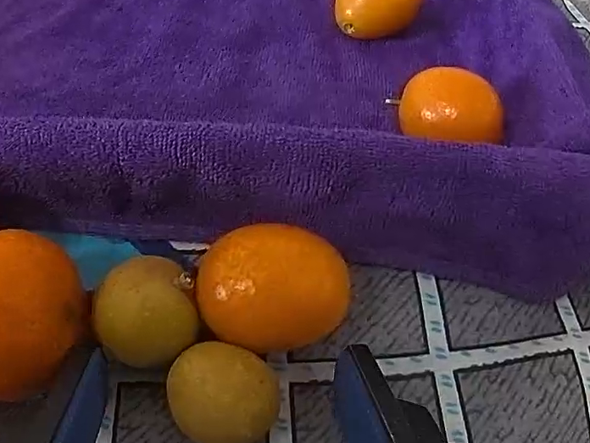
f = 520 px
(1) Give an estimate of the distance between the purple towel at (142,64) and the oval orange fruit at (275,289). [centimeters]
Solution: 11.8cm
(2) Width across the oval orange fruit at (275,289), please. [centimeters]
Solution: 3.5cm
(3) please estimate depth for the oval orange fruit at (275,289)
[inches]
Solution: 4.4in
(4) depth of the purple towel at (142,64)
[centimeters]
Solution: 19.2cm
